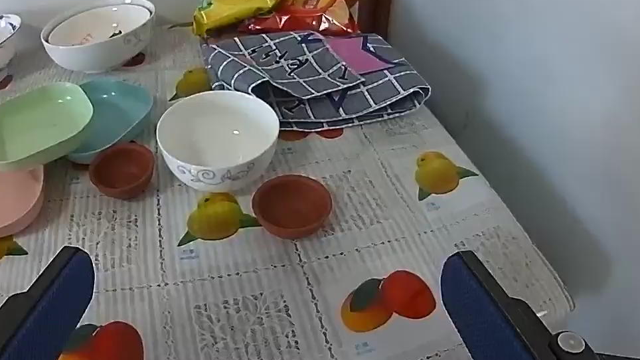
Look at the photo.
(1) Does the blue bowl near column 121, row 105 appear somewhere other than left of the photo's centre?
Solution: no
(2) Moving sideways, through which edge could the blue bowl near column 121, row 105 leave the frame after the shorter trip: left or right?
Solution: left
